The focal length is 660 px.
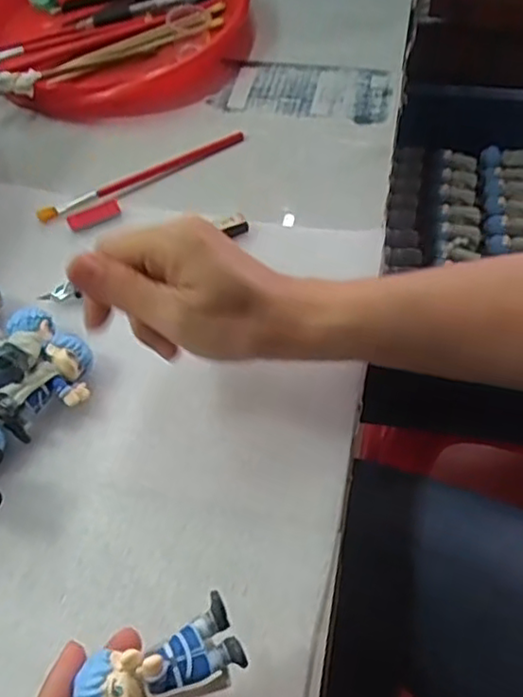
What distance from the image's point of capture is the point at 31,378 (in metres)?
0.351

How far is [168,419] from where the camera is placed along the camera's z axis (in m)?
0.366

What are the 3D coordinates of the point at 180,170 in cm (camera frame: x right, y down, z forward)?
(-6.1, -13.4, 48.7)

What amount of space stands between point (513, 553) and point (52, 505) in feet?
1.133

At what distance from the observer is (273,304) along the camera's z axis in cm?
30.0

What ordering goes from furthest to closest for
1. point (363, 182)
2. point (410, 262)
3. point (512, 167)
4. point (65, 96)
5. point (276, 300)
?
point (512, 167) → point (410, 262) → point (65, 96) → point (363, 182) → point (276, 300)

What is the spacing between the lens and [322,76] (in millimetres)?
554

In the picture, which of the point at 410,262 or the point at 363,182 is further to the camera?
the point at 410,262

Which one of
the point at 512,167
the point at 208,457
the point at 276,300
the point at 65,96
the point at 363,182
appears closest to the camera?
the point at 276,300

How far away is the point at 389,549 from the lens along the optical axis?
53.1cm

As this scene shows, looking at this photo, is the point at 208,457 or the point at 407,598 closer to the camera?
the point at 208,457

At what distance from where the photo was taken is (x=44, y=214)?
460 mm

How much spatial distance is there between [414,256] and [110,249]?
49.1cm

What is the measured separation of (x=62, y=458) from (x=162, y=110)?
33.8 cm

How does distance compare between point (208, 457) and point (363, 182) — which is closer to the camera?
point (208, 457)

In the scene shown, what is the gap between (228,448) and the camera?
1.163ft

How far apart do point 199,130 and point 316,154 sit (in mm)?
105

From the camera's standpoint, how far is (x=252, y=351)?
1.006 feet

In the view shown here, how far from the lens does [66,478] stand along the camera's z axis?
1.141ft

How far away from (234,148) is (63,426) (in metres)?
0.255

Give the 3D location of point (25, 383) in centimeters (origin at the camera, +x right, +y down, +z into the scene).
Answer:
(-12.6, 1.9, 34.8)

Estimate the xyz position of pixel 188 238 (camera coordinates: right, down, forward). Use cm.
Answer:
(-3.3, -4.9, 29.3)
